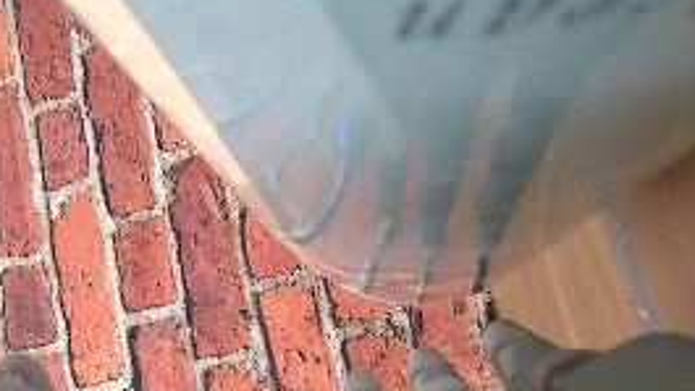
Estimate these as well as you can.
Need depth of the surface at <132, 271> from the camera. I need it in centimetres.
57 cm
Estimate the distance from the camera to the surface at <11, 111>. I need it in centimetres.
62 cm
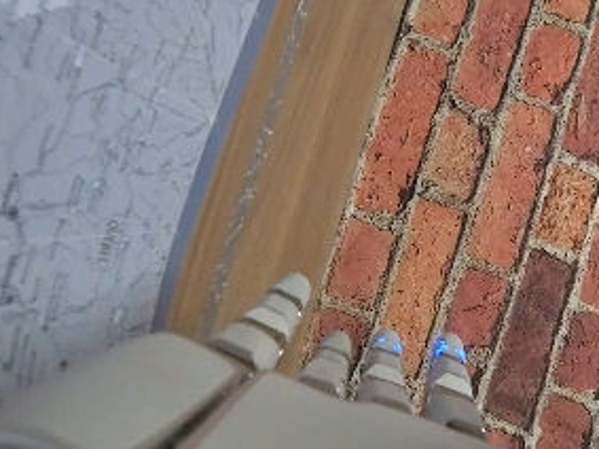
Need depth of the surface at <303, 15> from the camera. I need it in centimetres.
30 cm
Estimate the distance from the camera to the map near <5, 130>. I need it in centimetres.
14 cm
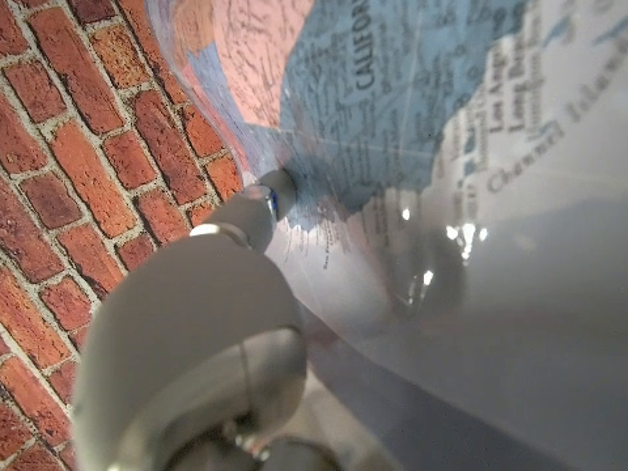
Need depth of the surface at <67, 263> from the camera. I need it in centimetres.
54 cm
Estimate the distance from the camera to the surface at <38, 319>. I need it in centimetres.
54 cm
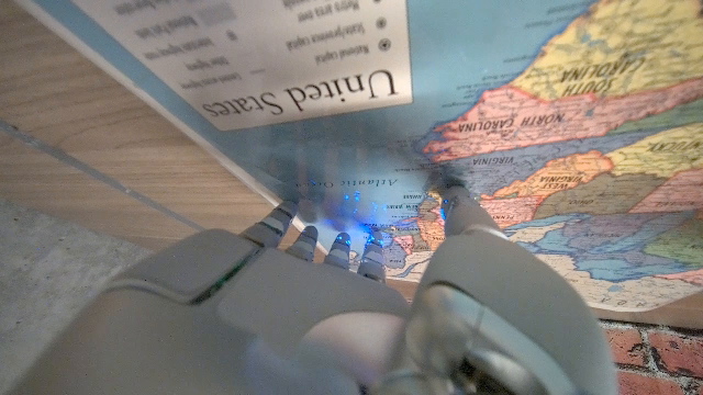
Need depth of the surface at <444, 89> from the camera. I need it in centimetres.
9 cm
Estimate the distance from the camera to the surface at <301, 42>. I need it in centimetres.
8 cm
